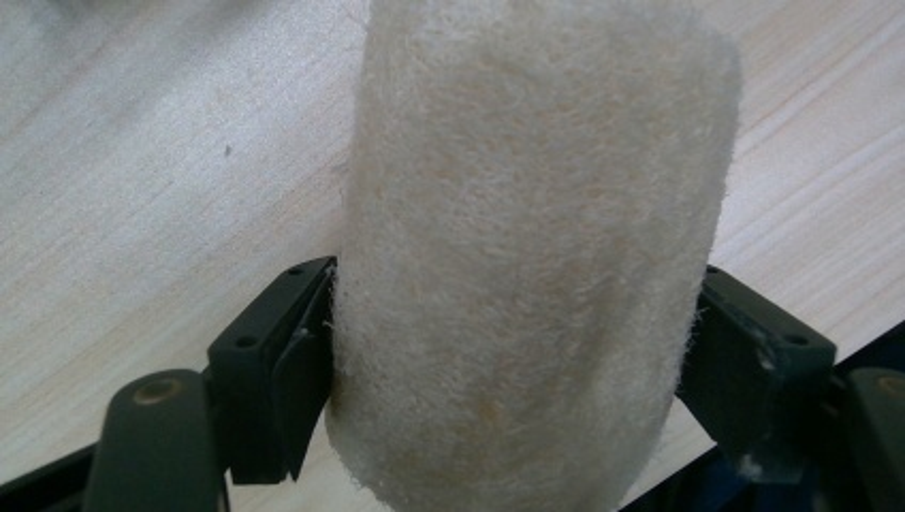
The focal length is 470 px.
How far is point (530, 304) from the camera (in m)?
0.061
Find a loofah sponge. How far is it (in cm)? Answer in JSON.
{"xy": [545, 129], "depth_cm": 5.6}
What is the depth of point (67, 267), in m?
0.109
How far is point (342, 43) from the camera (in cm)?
10.2
